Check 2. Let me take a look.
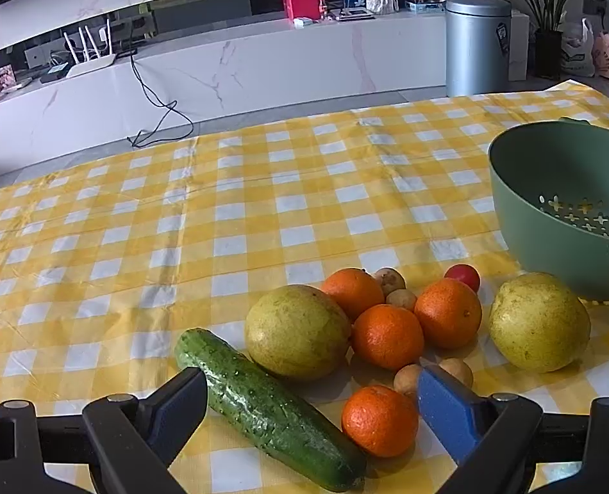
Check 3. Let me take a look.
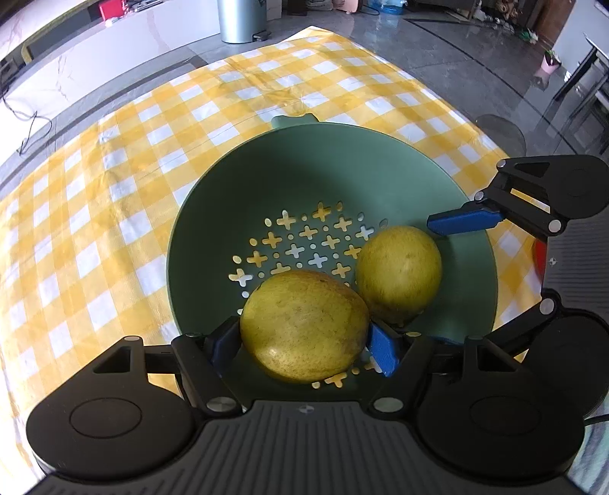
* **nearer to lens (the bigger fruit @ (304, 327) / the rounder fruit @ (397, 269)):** bigger fruit
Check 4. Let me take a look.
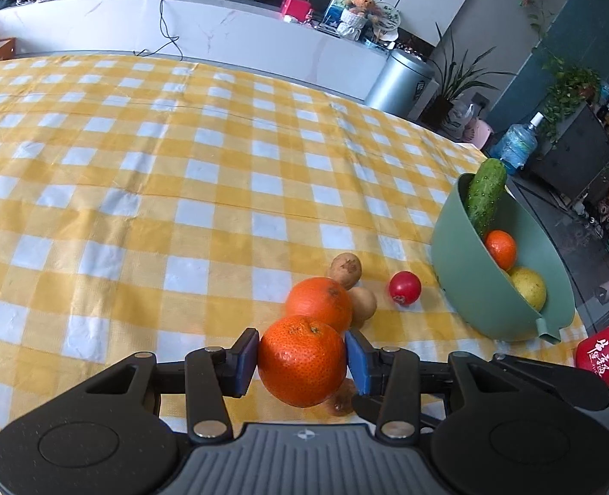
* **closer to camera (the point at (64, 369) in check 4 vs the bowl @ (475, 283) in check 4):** point at (64, 369) in check 4
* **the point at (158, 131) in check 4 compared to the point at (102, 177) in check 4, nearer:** point at (102, 177) in check 4
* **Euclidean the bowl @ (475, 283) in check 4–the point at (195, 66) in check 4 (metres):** 0.47
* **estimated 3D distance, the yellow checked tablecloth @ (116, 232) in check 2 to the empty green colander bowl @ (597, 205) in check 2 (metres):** 0.50
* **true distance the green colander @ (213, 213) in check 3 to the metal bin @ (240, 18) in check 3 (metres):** 1.41
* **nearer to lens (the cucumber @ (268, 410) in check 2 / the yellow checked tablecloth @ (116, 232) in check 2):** cucumber
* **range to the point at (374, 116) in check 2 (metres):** 0.63
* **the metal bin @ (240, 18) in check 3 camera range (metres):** 1.00
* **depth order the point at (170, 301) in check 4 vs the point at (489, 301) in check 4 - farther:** point at (489, 301) in check 4
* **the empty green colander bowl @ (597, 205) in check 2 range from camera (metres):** 0.41
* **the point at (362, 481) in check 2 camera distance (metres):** 0.24
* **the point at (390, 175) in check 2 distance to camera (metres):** 0.50
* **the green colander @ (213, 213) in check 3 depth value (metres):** 0.19
